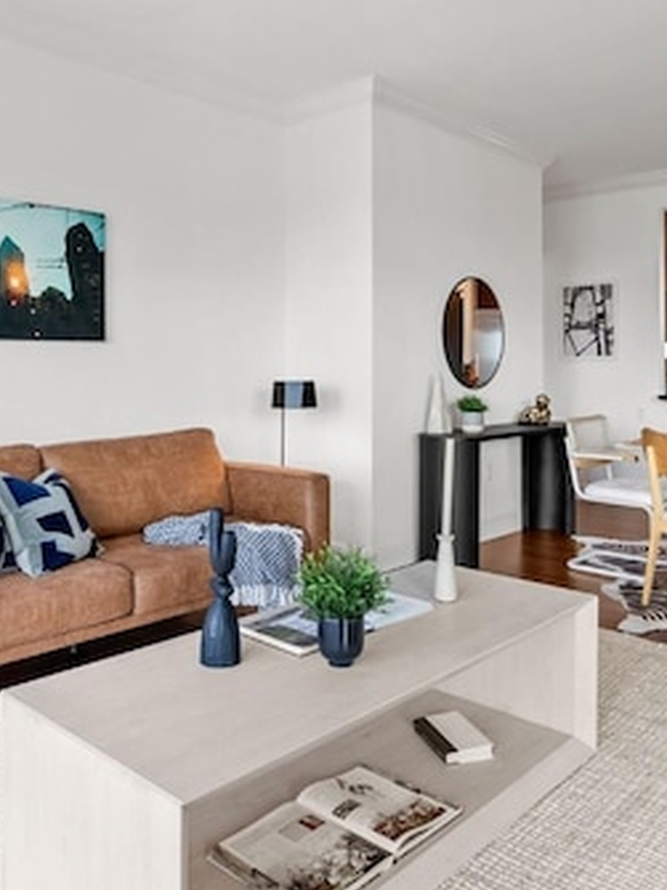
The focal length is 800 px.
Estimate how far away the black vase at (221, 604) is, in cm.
189.1
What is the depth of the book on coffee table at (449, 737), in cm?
218.2
